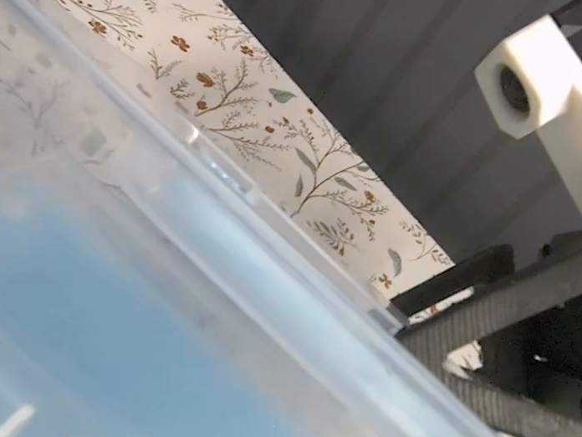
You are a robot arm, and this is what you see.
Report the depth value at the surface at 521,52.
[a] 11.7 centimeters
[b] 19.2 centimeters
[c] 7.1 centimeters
b
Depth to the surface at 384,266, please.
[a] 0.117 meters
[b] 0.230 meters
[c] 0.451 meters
c
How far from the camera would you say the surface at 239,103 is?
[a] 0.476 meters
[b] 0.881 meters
a
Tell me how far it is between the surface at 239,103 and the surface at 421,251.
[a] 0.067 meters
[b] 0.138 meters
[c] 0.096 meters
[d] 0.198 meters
d
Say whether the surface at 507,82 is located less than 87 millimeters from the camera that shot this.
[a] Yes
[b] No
b
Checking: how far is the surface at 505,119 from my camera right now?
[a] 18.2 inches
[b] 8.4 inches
b
